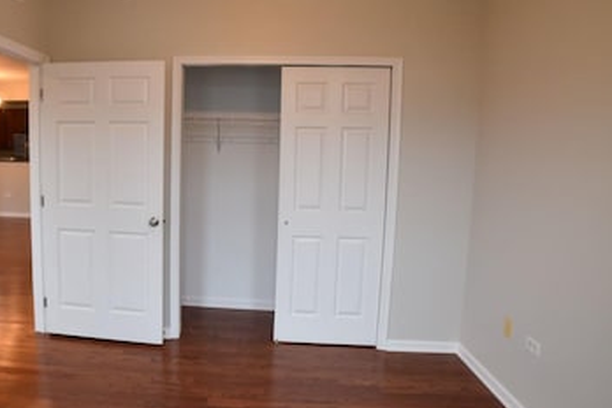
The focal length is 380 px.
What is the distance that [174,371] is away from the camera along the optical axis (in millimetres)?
2334

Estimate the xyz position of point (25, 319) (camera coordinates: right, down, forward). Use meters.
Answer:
(-2.34, 0.97, 2.65)

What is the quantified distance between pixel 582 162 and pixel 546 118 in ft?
1.12

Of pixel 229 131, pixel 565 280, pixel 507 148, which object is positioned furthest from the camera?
pixel 229 131

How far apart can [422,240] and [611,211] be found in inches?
44.0

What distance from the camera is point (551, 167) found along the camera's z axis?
7.63ft

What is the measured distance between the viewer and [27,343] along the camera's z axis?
2.33 metres

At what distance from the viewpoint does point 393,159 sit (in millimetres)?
2878

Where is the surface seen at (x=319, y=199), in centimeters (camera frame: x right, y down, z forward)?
(3, -4, 287)

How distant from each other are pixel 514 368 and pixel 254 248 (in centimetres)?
189

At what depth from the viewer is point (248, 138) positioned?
10.7 feet

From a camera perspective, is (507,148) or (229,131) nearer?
(507,148)

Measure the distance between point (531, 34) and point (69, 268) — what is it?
324 cm

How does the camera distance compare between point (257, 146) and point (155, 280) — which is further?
point (257, 146)

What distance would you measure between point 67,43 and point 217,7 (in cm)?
113

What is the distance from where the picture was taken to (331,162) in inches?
112

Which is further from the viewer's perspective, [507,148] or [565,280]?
[507,148]

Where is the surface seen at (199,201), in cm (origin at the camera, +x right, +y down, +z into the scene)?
(-101, -3, 326)

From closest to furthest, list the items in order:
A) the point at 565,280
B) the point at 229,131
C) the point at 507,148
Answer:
1. the point at 565,280
2. the point at 507,148
3. the point at 229,131

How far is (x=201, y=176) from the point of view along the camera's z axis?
10.6ft

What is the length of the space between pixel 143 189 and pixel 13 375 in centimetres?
144

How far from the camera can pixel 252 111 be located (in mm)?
3239

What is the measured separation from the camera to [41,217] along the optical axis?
2.33 meters
